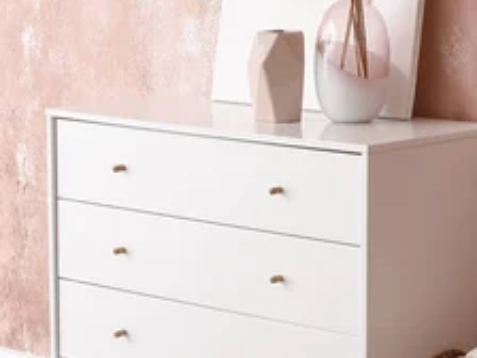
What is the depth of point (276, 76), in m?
3.279
